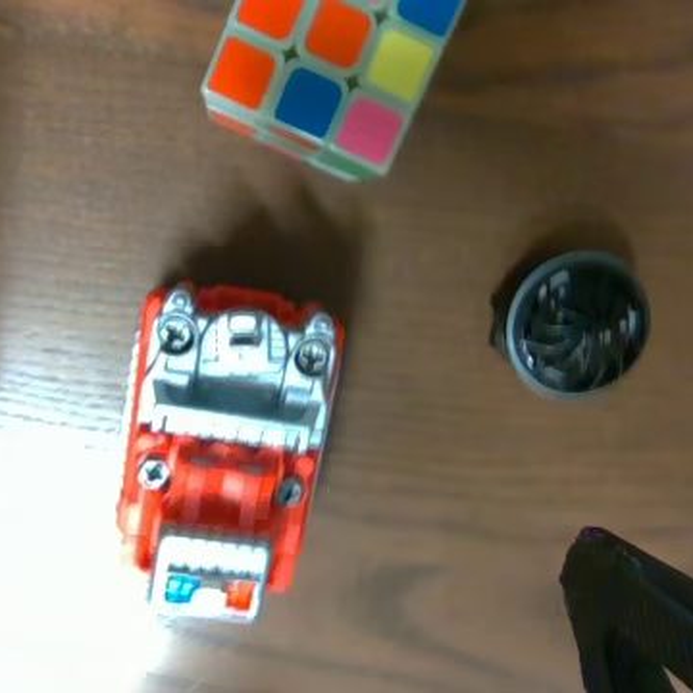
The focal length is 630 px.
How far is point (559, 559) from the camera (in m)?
0.26
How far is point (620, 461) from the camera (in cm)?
25.1
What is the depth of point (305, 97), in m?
0.17
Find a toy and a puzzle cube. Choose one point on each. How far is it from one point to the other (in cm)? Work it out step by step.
Toy: pixel (237, 355), depth ≈ 17.5 cm
Puzzle cube: pixel (322, 64), depth ≈ 16.4 cm
Difference in the image plane ≈ 8.0 cm
Depth difference = 17.5 - 16.4 = 1.1 cm
Straight-line distance = √(difference in the image plane² + depth difference²) = √(8.0² + 1.1²) = 8.1 cm
